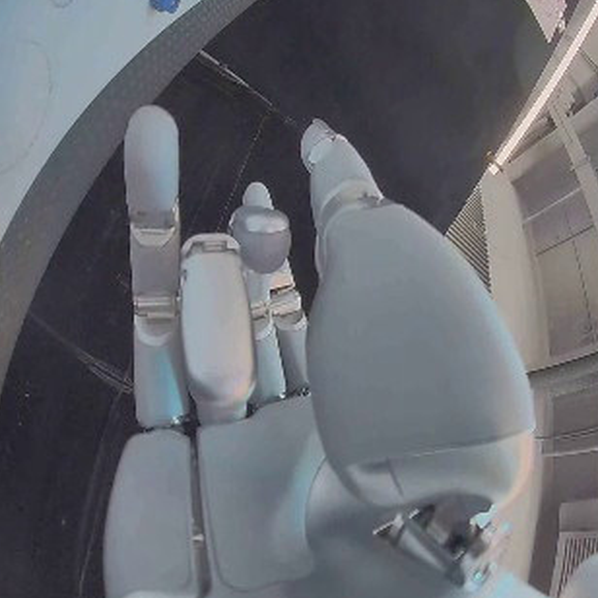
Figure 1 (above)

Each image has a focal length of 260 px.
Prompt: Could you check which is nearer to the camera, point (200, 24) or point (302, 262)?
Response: point (200, 24)

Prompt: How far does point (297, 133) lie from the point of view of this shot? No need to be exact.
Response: 82 cm

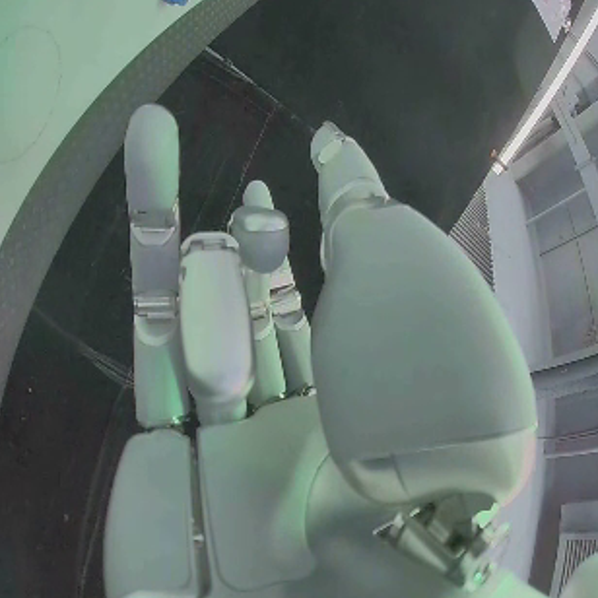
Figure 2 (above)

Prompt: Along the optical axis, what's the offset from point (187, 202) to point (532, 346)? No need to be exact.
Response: 89 cm

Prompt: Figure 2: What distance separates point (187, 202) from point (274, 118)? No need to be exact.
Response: 37 cm

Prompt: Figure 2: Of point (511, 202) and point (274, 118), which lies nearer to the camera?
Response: point (274, 118)

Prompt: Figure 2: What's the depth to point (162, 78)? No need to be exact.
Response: 23 cm

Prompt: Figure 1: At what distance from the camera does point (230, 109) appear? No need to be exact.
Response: 73 cm

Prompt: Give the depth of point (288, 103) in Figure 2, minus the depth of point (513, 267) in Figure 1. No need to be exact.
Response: -89 cm

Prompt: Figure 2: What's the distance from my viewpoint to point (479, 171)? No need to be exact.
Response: 93 cm

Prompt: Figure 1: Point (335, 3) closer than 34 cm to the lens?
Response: no

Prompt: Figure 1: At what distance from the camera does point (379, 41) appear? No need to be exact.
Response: 68 cm

